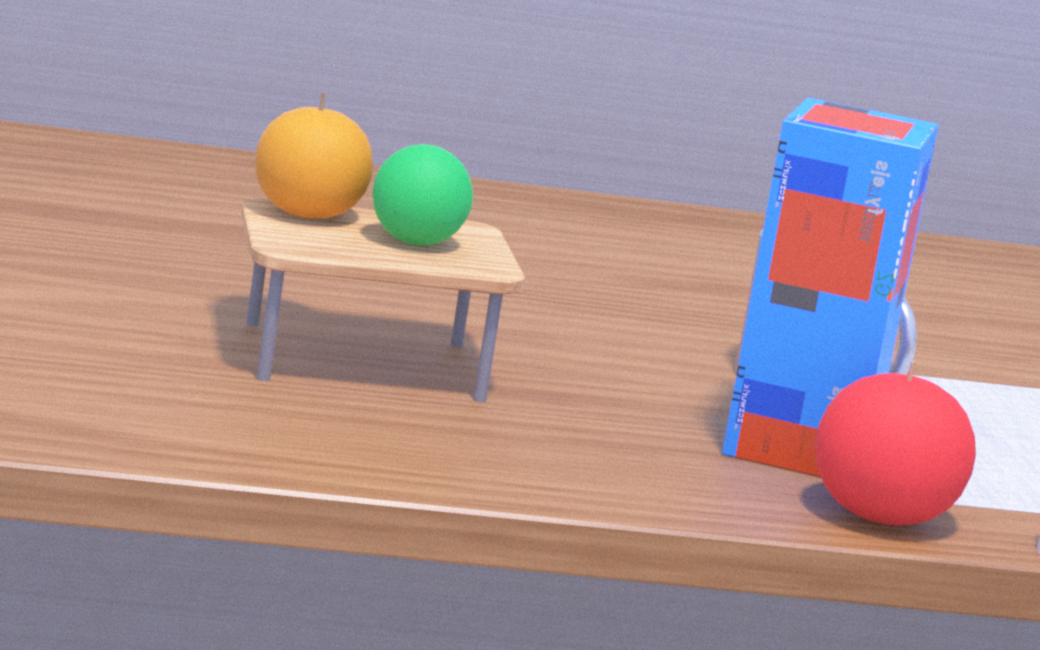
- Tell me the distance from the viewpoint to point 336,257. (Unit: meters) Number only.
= 1.54
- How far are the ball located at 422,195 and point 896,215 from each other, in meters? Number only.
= 0.26
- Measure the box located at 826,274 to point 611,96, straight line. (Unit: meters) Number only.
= 0.60
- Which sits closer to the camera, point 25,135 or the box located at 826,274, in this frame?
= box located at 826,274
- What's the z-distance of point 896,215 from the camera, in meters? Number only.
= 1.49
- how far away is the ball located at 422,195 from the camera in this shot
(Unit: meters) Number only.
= 1.55
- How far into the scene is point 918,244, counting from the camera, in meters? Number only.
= 2.10
